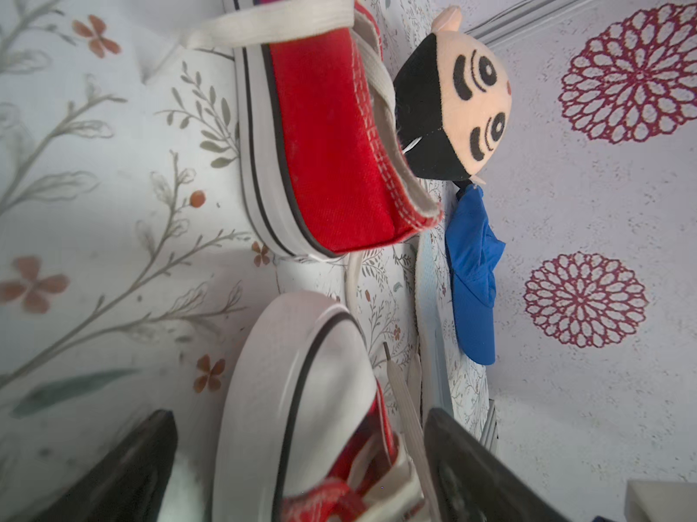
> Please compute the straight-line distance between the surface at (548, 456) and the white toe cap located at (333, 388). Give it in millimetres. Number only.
797
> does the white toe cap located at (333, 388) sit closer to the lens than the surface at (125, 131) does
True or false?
False.
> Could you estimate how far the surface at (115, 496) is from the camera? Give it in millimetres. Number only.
59
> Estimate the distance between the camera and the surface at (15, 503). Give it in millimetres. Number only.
53
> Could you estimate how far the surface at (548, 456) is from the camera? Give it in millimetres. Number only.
689
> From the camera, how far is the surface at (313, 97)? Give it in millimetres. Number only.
105
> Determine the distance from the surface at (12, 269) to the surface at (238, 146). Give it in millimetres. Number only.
80
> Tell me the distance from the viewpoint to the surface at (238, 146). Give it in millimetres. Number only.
114
